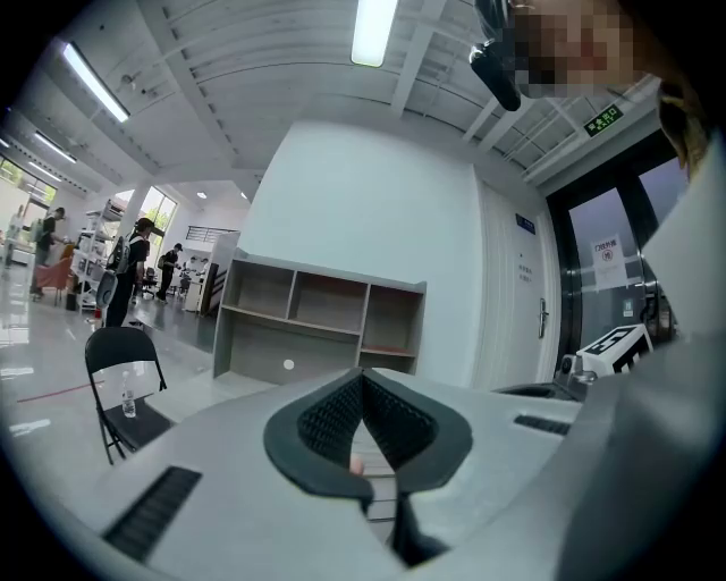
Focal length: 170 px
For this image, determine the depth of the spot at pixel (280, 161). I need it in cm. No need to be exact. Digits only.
87
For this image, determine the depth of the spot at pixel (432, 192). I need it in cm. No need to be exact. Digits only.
99
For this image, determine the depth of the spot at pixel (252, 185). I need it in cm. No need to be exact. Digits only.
222
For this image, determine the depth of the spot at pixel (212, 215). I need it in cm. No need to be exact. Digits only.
356
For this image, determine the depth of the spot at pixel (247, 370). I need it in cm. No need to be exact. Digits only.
72
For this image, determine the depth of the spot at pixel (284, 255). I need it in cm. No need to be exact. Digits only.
81
